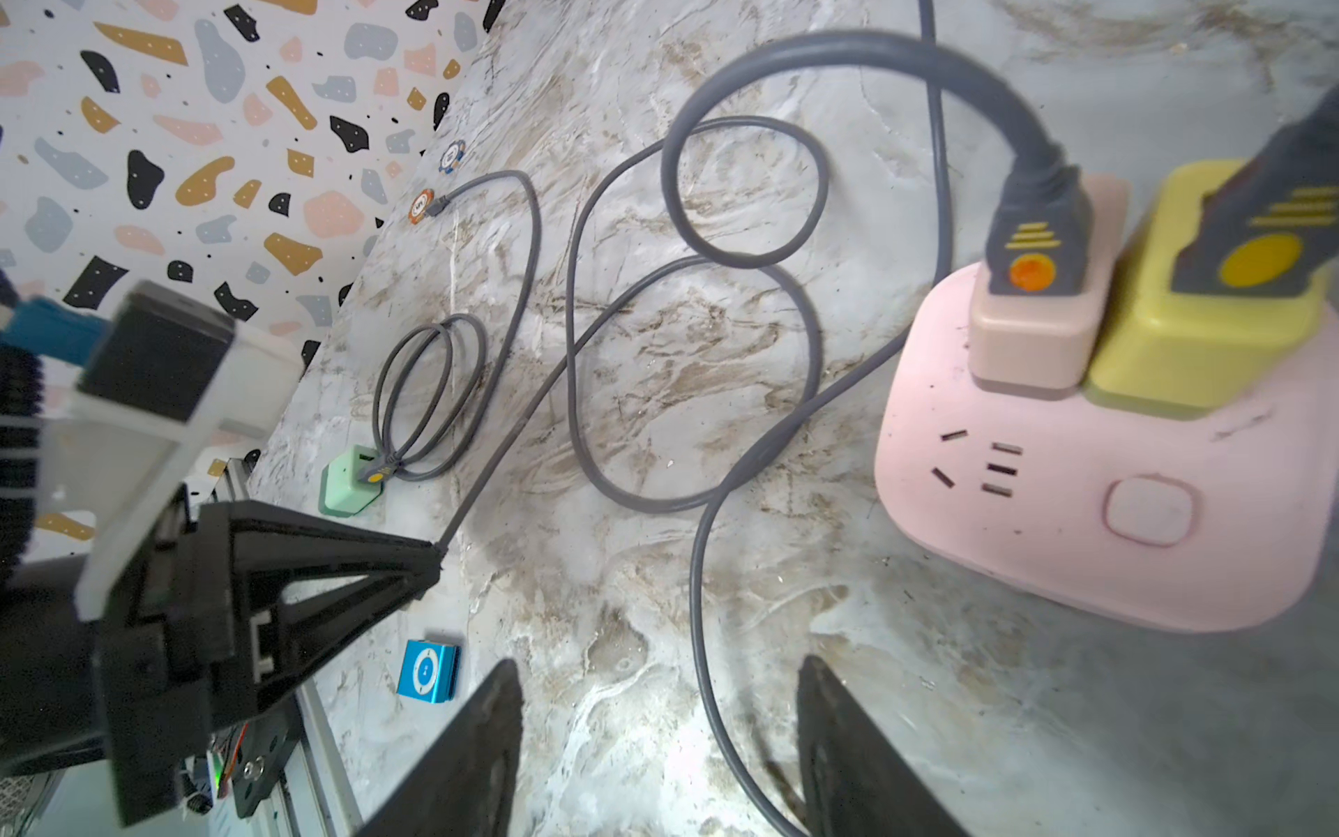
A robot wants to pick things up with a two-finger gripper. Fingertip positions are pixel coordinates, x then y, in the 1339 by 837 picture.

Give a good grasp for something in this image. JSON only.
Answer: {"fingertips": [[907, 185], [978, 165]]}

